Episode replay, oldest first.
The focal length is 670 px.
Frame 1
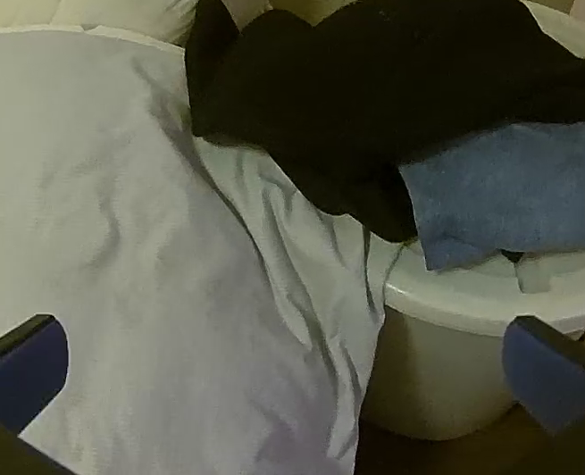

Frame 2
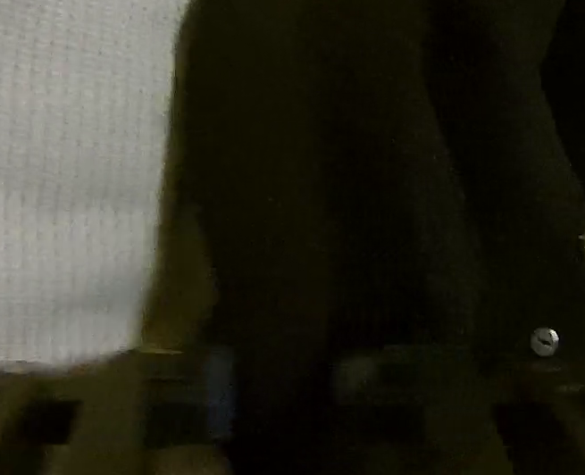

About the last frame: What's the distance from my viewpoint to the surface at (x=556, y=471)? 2.9 inches.
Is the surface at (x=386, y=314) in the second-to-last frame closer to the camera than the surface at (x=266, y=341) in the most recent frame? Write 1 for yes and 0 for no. 0
